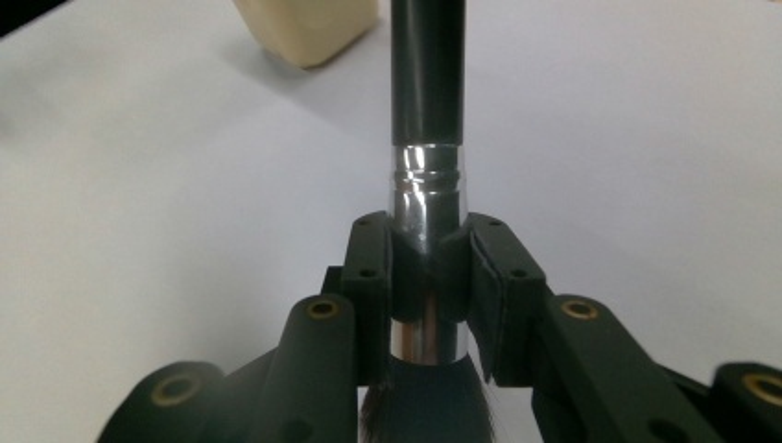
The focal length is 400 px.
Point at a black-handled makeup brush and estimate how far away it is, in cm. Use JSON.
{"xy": [425, 407], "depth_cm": 7.7}
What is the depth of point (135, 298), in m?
0.216
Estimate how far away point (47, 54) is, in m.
0.390
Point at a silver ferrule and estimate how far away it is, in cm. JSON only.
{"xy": [426, 198], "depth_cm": 7.6}
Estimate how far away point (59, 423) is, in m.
0.188
